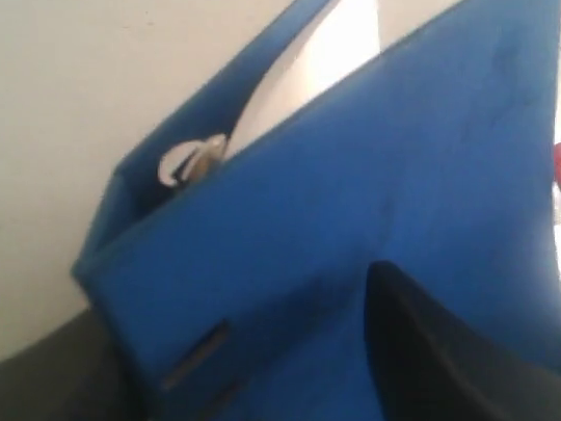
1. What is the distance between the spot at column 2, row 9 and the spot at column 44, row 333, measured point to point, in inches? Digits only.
6.1
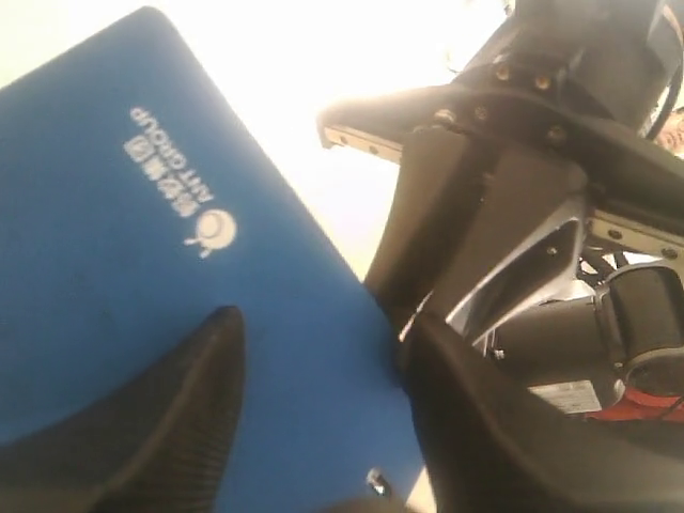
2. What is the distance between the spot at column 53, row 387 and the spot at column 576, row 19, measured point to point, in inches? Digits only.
6.7
